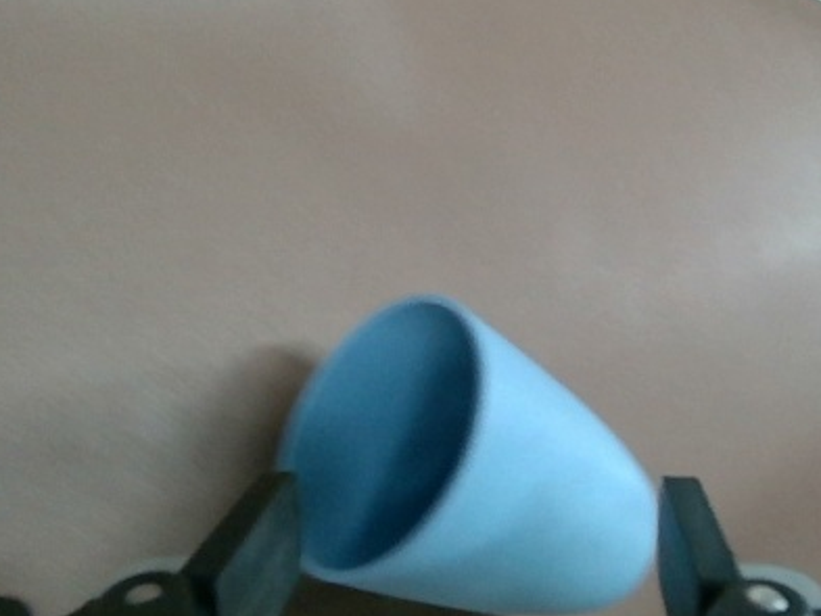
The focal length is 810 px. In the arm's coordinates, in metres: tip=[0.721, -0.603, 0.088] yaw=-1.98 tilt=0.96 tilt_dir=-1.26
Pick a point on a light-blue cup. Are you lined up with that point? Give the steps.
Light-blue cup: at (462, 483)
Going straight down, the gripper lands at: (423, 546)
Gap right in the picture ~ 0.002 m
Gap up in the picture ~ 0.012 m
Picture right, in the arm's axes = (cos(yaw), sin(yaw)) = (cos(-1.98), sin(-1.98)) = (-0.398, -0.917)
Picture up, in the arm's axes = (-sin(yaw), cos(yaw)) = (0.917, -0.398)
Move = gap right * picture right + gap up * picture up = 0.002 * (-0.398, -0.917) + 0.012 * (0.917, -0.398) = (0.010, -0.007) m
New position = tip + move = (0.721, -0.603) + (0.010, -0.007) = (0.731, -0.610) m
Length of the move = sqrt(0.010**2 + (-0.007)**2) = 0.012 m
Lined up (within 0.02 m)? 0.012 < 0.02, so yes
